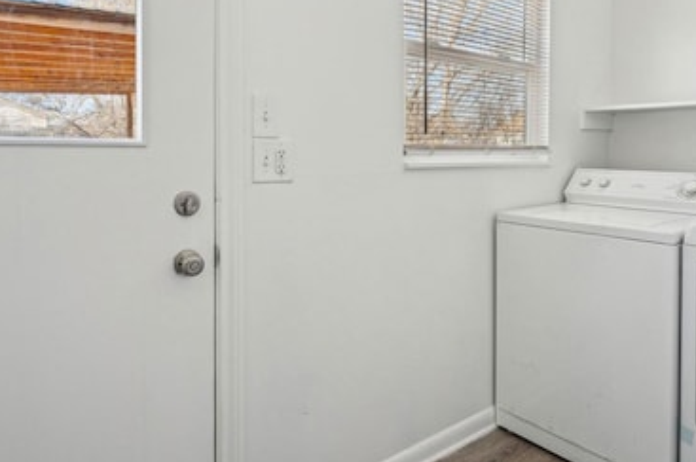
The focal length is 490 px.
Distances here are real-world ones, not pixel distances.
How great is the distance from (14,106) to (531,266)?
1.77m

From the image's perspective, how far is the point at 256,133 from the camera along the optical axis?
144 centimetres

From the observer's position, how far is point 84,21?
119 cm

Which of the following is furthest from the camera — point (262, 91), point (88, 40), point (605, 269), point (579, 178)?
point (579, 178)

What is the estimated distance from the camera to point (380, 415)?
1853 mm

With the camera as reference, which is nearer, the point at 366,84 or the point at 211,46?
the point at 211,46

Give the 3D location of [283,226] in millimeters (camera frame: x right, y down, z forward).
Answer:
(-188, -23, 1530)

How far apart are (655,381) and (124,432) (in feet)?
5.34

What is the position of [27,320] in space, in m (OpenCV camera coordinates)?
(-0.72, 0.19, 1.22)

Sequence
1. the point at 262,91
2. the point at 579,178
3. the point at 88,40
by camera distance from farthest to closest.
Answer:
the point at 579,178
the point at 262,91
the point at 88,40

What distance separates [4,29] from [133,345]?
0.80 m

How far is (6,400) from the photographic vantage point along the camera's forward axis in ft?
4.01

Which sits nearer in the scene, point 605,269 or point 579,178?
point 605,269

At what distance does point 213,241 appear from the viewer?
1423 mm

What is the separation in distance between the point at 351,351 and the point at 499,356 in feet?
2.61

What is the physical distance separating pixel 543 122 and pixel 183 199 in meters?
1.74

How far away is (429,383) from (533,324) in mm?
486

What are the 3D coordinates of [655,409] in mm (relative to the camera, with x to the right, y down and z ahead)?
(1050, 600, 1677)

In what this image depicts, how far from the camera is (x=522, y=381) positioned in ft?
6.89

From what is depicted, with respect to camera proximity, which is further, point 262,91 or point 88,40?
point 262,91

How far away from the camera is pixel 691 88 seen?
224cm

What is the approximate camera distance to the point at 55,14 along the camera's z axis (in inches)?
45.4

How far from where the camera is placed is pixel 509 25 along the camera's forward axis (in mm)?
2105
